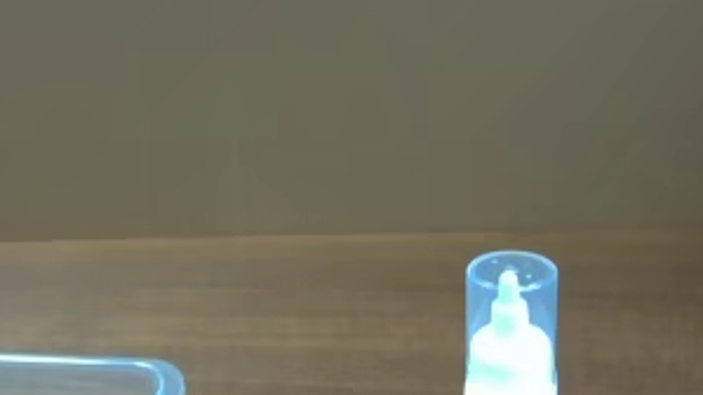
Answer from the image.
Compare the depth of point (506,302) and point (292,299); which is closer to the camera?
Answer: point (506,302)
closest to cam between point (440,111) and point (222,356)?
Answer: point (222,356)
Which has the larger depth value, point (492,67) or point (327,363)?
Answer: point (492,67)
Less than 50 cm from the camera: is that where point (154,125) is?
Answer: no
What distance is there between point (154,125) and point (222,356)? Roughly is fine.
Answer: 24 cm
